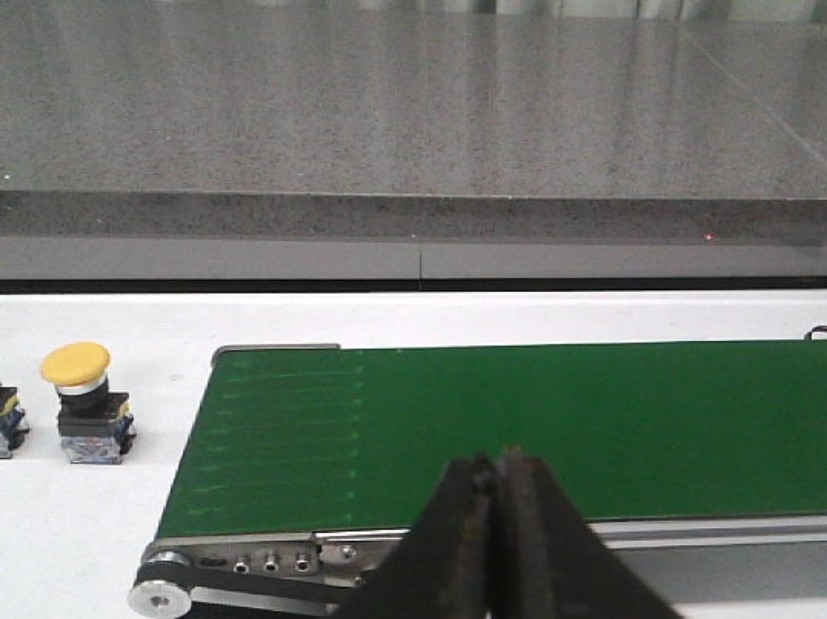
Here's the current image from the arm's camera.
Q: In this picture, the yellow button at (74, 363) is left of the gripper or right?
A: left
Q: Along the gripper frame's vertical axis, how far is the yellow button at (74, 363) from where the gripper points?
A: down: 10.4 centimeters
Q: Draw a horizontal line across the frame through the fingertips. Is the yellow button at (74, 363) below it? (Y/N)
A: N
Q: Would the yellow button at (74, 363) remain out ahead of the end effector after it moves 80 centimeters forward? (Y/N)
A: N
